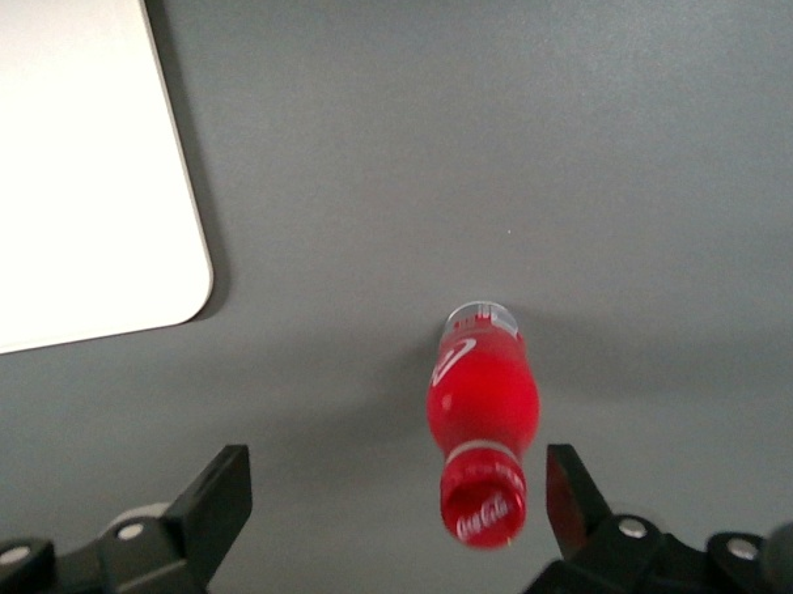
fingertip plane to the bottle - 3.3 cm
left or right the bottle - Right
